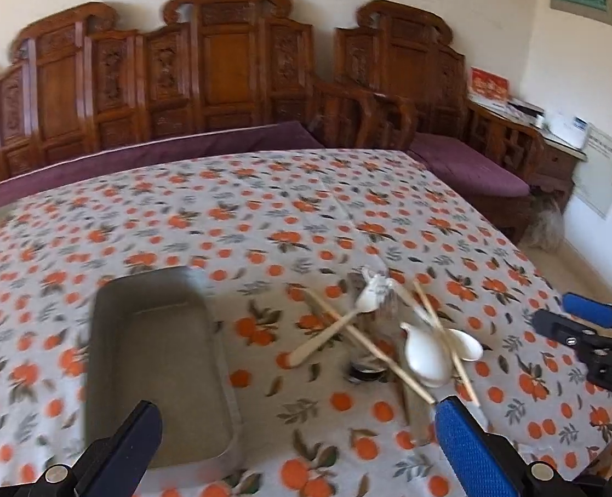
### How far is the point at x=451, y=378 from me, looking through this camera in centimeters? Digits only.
31.0

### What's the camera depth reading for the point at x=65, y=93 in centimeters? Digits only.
101.9

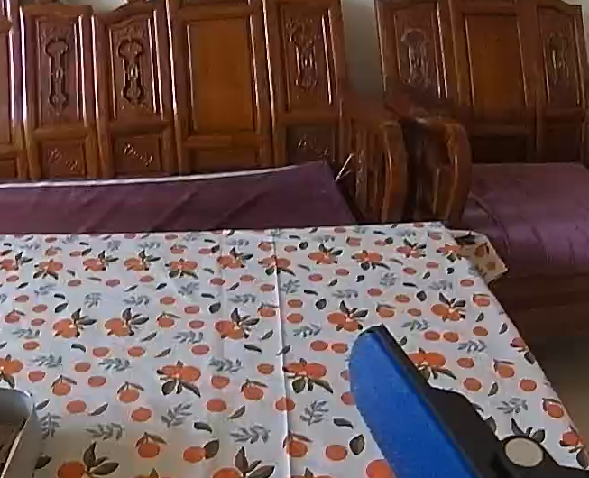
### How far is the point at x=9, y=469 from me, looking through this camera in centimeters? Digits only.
38.4

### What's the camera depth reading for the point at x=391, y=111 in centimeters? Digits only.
123.0

